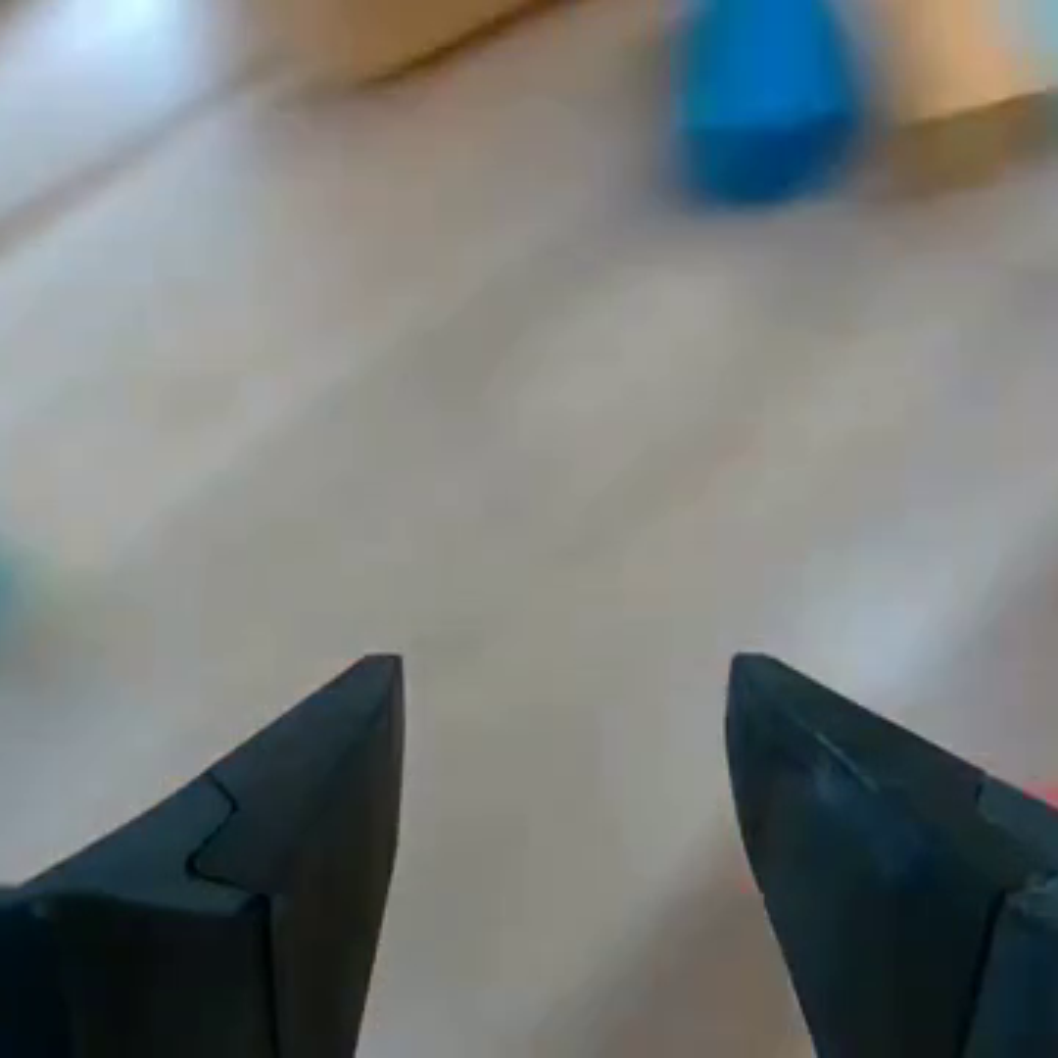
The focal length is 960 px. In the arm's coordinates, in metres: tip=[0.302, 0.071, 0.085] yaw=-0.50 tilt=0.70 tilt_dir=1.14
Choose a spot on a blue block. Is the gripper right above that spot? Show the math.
Blue block: at (765, 72)
Going straight down, the gripper lands at: (567, 788)
Gap right in the picture ~ 0.049 m
Gap up in the picture ~ 0.153 m
Picture right, in the arm's axes = (cos(yaw), sin(yaw)) = (cos(-0.50), sin(-0.50)) = (0.878, -0.479)
Picture up, in the arm's axes = (-sin(yaw), cos(yaw)) = (0.479, 0.878)
Move = gap right * picture right + gap up * picture up = 0.049 * (0.878, -0.479) + 0.153 * (0.479, 0.878) = (0.116, 0.111) m
Target = tip + move = (0.302, 0.071) + (0.116, 0.111) = (0.418, 0.182) m
Length of the move = sqrt(0.116**2 + 0.111**2) = 0.161 m
Lined up (within 0.02 m)? 0.161 >= 0.02, so no
